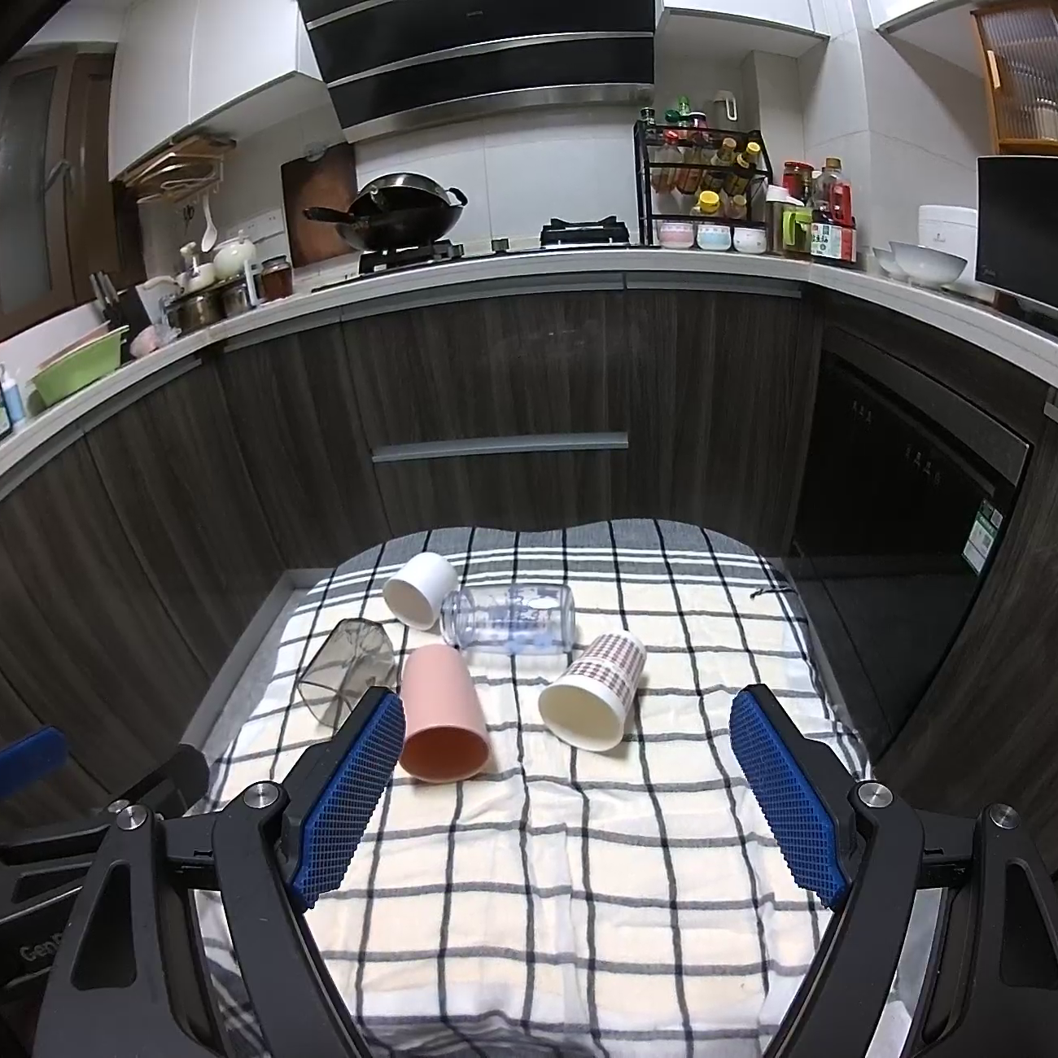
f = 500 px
Q1. Does the patterned paper cup at (594,691) fit in 13 centimeters of space side to side?
A1. yes

Q2. how long is the patterned paper cup at (594,691)
Use centimetres.
A2. approx. 10.5 centimeters

Q3. how far is the patterned paper cup at (594,691) from the white cup at (422,588) in real life
Use centimetres.
A3. approx. 22.3 centimeters

Q4. I want to know how far the small table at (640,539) is from the pink cup at (441,714). Use centimetres.
A4. approx. 37.1 centimeters

